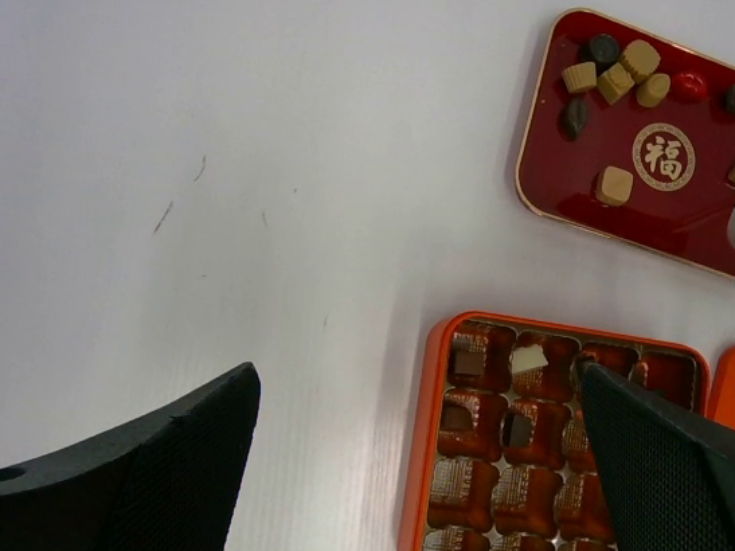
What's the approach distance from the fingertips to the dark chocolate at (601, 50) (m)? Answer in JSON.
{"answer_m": 0.321}
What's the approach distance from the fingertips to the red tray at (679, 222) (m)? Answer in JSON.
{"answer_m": 0.233}
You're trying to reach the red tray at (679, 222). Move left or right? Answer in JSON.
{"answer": "right"}
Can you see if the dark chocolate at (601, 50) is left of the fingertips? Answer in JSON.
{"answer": false}
